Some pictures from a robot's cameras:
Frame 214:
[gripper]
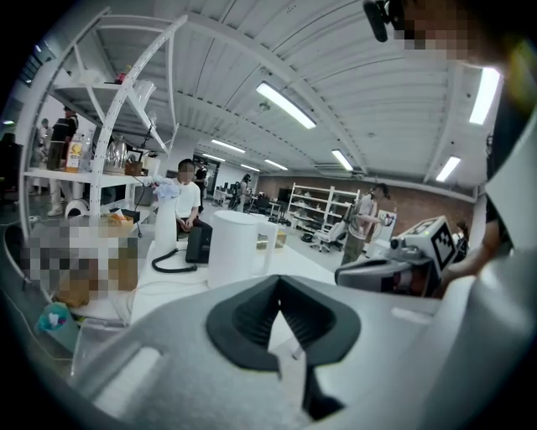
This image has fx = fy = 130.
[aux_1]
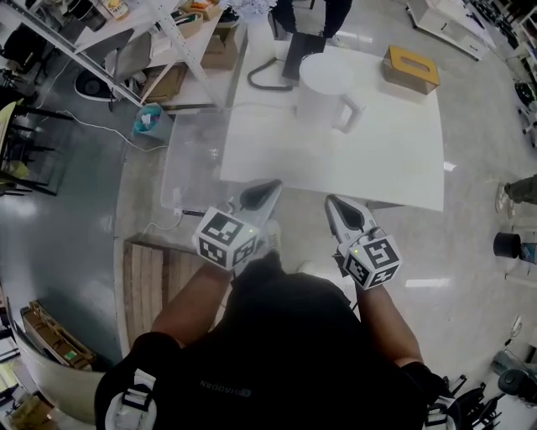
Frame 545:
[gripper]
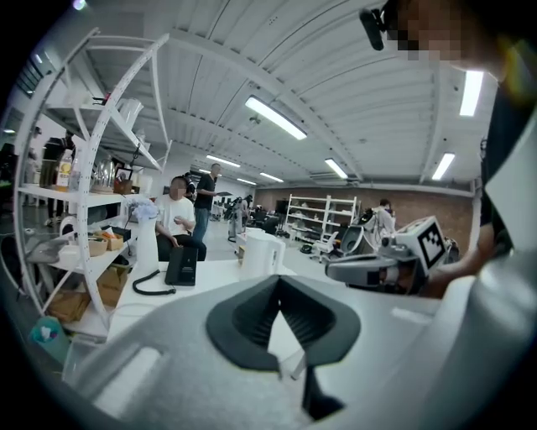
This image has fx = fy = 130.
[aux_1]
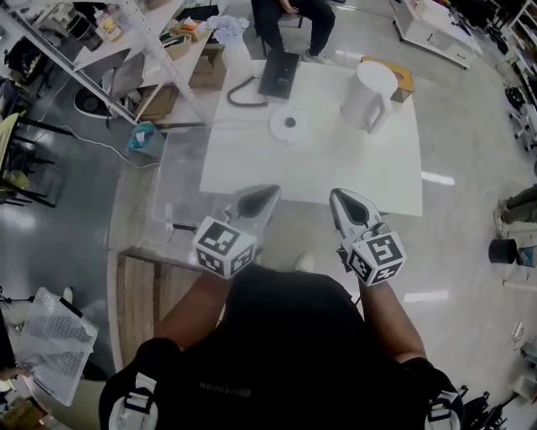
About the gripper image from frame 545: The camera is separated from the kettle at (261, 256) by 20.0 inches.
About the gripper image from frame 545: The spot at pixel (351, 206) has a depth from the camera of 158.5 inches.
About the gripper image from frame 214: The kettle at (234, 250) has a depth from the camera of 12.7 inches.
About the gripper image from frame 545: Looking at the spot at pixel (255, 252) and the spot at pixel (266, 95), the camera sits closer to the spot at pixel (255, 252).
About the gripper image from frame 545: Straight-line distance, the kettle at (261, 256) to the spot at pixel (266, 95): 92.1 inches.
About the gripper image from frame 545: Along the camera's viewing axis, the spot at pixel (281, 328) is 12.3 inches out.
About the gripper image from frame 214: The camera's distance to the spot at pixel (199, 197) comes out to 62.7 inches.
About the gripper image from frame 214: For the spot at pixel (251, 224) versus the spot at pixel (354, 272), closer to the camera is the spot at pixel (354, 272).
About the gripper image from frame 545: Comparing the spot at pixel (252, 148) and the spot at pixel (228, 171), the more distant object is the spot at pixel (228, 171).
